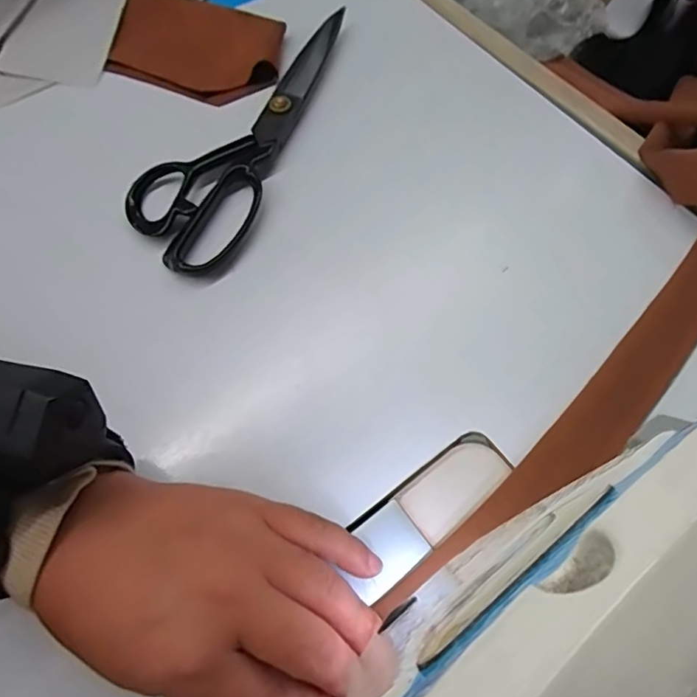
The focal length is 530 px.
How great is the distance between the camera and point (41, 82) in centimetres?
40.2

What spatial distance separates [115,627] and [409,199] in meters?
0.379

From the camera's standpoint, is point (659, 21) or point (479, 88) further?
point (659, 21)

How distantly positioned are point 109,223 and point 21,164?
9.2 cm

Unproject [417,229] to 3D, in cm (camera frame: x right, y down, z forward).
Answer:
(6.6, -11.1, 48.4)

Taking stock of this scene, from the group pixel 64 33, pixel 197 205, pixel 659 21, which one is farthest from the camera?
pixel 659 21

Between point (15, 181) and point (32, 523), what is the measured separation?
0.345 m

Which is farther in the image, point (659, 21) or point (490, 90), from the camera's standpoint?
point (659, 21)

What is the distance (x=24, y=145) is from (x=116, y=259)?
0.477 feet

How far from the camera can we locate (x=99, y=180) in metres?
0.470

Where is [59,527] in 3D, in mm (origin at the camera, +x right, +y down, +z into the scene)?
(-109, 68, 209)

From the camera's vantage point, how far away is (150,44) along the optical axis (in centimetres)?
40.0

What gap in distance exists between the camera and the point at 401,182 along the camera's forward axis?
1.478ft

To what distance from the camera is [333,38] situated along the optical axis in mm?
429

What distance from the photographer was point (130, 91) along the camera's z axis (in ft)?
1.349

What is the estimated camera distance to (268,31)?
1.395 feet

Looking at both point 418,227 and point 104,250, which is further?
point 104,250

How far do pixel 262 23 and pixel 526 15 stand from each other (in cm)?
24.1

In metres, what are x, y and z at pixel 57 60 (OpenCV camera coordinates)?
(-0.215, -0.214, 0.398)

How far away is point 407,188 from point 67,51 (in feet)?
0.913

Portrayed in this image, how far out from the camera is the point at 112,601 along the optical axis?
0.198 metres

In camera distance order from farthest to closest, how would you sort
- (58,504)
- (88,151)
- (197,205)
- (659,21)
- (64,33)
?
1. (659,21)
2. (88,151)
3. (64,33)
4. (197,205)
5. (58,504)

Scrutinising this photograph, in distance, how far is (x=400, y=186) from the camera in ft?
1.484
